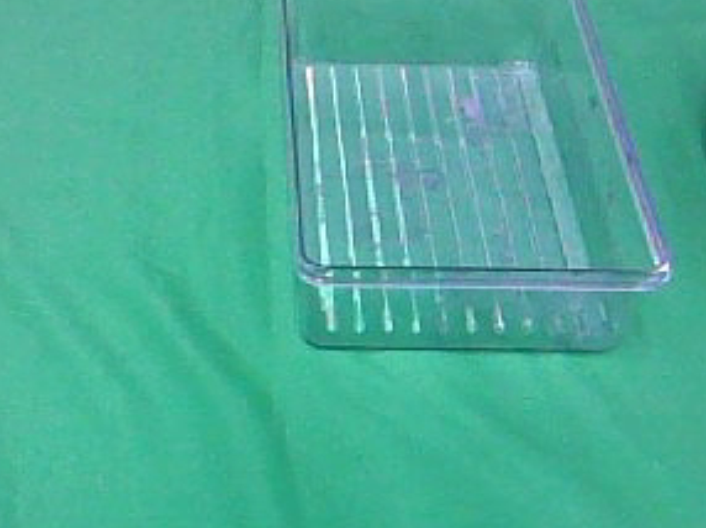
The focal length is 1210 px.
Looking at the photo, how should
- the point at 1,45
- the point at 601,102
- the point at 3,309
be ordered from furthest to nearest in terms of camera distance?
the point at 1,45
the point at 601,102
the point at 3,309

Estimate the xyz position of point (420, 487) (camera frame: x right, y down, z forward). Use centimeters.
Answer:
(2.4, 7.9, 42.9)

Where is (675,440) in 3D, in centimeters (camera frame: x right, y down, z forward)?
(11.7, 6.5, 45.7)

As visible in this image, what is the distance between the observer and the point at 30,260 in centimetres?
48.0

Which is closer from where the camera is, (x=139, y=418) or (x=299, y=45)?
(x=139, y=418)

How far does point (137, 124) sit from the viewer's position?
54.2 centimetres

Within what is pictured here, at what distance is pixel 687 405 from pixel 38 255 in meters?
0.258

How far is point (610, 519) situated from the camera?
43.1cm

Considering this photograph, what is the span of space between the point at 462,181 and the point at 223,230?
109 mm

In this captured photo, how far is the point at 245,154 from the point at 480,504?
7.63 inches

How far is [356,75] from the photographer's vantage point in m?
0.581

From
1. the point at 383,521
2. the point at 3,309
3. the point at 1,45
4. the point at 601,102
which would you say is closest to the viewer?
the point at 383,521

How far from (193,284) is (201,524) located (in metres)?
0.109

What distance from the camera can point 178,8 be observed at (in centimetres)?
60.2

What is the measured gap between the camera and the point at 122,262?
1.588ft

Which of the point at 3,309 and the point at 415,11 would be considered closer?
the point at 3,309

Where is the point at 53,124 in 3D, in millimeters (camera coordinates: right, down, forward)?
(-133, -62, 536)

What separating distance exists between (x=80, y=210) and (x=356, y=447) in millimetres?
159

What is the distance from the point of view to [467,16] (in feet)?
1.900

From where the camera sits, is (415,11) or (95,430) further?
(415,11)

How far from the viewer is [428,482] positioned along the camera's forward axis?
43.1cm

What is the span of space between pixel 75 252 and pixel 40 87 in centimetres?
10.5

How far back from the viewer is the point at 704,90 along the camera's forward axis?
600 millimetres
